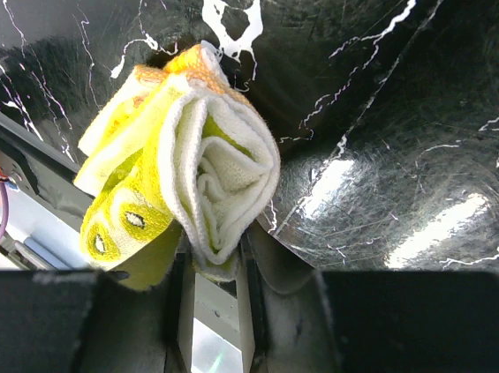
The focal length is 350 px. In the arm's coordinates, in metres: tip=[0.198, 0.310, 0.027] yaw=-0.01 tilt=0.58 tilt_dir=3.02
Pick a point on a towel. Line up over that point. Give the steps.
Towel: at (179, 148)
Going straight down, the gripper lands at: (240, 180)
Gap right in the picture ≈ -0.002 m
Gap up in the picture ≈ 0.047 m
Picture right, in the arm's axes = (cos(yaw), sin(yaw)) = (cos(-0.01), sin(-0.01)) = (1.000, -0.010)
Picture up, in the arm's axes = (-sin(yaw), cos(yaw)) = (0.010, 1.000)
Move = gap right × picture right + gap up × picture up = -0.002 × (1.000, -0.010) + 0.047 × (0.010, 1.000) = (-0.002, 0.047) m
Goal = tip + move = (0.198, 0.310) + (-0.002, 0.047) = (0.196, 0.357) m
Distance to move = √((-0.002)² + 0.047²) = 0.047 m
Lined up before the move (within 0.02 m)? 0.047 ≥ 0.02, so no
